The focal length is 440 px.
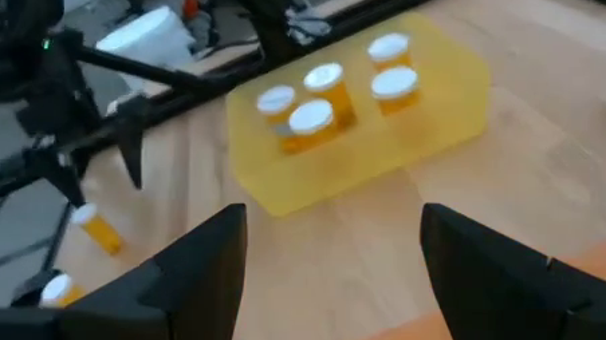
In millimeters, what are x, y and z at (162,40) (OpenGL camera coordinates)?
(-718, 662, -2167)

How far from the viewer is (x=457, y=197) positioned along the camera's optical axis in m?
0.381

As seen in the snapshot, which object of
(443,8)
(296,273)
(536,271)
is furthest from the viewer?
(443,8)

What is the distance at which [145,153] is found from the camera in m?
0.643

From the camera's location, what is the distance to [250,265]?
1.339 feet

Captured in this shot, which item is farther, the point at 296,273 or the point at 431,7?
the point at 431,7

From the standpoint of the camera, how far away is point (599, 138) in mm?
370

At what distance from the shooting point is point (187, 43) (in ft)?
7.466

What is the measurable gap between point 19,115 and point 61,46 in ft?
0.349

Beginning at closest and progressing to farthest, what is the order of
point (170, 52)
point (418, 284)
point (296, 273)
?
point (418, 284) → point (296, 273) → point (170, 52)

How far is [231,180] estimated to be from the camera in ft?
1.699

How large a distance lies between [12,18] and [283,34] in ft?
1.178

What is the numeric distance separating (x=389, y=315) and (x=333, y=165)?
0.461 ft

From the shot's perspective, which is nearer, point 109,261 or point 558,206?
point 558,206

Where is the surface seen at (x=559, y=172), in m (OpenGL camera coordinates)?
(0.211, -0.001, -0.361)

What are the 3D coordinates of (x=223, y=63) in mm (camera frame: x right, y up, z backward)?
(-138, 183, -735)

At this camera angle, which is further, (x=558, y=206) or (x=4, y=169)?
(x=4, y=169)

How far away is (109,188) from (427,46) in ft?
1.519

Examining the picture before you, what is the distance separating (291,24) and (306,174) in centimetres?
34.6

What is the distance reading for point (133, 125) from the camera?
0.488 meters

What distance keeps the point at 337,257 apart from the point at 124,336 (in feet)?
1.123

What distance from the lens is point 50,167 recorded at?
0.486 metres

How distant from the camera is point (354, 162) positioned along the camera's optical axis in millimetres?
409
